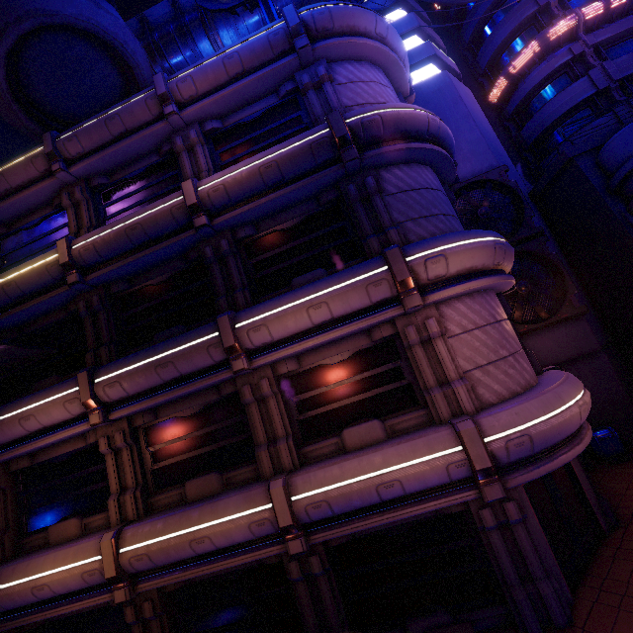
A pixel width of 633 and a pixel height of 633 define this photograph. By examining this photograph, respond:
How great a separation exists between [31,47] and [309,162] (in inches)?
425

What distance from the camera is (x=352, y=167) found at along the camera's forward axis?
31.3 feet

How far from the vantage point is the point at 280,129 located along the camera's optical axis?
37.3ft

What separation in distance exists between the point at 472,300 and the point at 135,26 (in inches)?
1122

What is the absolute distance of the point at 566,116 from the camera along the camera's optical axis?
21.2 m

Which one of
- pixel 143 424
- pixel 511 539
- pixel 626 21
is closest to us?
pixel 511 539

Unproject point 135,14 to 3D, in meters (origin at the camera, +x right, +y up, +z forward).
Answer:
(-12.12, 20.18, 21.14)

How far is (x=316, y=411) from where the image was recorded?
927 centimetres

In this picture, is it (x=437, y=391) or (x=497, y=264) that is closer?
(x=437, y=391)

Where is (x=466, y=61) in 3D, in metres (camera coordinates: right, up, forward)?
(12.63, 21.48, 26.69)

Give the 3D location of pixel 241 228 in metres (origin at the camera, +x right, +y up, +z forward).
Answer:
(-2.49, 2.92, 10.57)

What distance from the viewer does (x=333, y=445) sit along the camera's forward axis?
29.1 feet

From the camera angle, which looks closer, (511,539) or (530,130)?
(511,539)

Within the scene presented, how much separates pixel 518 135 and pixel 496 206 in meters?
12.5

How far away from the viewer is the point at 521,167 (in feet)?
79.4

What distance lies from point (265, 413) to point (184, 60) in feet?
83.1

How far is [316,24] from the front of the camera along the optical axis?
34.4 ft

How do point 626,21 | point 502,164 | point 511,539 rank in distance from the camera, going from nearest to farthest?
point 511,539, point 502,164, point 626,21

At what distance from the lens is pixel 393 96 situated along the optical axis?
456 inches

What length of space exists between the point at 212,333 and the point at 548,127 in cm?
2669

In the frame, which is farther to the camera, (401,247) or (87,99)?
(87,99)

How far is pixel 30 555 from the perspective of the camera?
9.60m

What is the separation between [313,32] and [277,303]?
367 inches
